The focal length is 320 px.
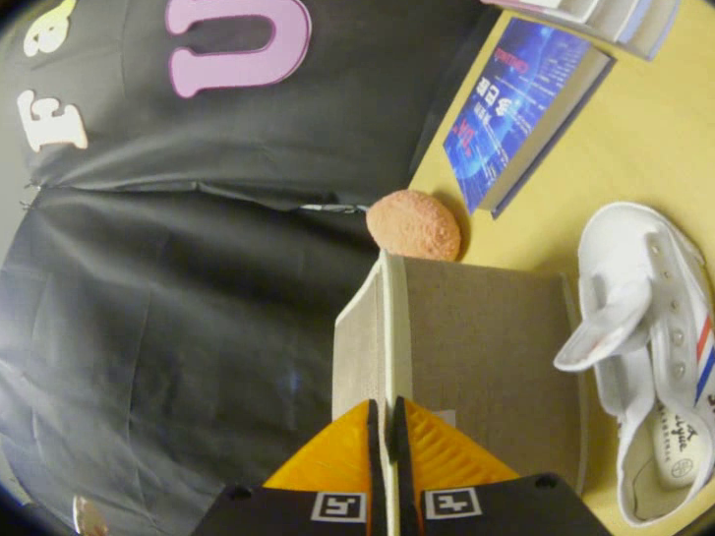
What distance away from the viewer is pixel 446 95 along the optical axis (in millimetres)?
566

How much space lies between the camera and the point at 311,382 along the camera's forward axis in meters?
0.66

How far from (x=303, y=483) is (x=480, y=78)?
0.48 m

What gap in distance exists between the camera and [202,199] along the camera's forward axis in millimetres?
796

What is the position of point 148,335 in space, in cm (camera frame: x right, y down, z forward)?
(-52.2, 18.4, 66.0)

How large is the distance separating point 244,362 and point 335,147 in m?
0.59

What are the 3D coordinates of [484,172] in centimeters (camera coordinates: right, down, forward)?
(13.9, -12.3, 32.5)

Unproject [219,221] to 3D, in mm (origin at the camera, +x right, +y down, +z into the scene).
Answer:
(-360, -138, 781)

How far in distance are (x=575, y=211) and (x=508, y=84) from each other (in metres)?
0.18

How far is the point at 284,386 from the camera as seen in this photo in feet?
2.12

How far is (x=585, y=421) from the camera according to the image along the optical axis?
168 millimetres

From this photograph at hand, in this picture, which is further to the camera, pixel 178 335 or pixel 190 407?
pixel 178 335

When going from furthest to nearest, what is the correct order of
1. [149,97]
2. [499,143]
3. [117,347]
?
[117,347] > [149,97] > [499,143]

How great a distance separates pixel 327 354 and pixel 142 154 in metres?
0.77

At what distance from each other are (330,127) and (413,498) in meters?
0.74

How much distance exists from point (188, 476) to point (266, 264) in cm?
63.5

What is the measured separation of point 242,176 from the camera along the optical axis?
77.2cm

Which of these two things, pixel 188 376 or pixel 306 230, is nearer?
pixel 188 376

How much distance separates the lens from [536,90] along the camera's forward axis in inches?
8.97

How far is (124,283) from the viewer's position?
702 millimetres

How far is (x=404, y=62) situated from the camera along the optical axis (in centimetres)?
50.3

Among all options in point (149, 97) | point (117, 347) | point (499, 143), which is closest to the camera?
point (499, 143)
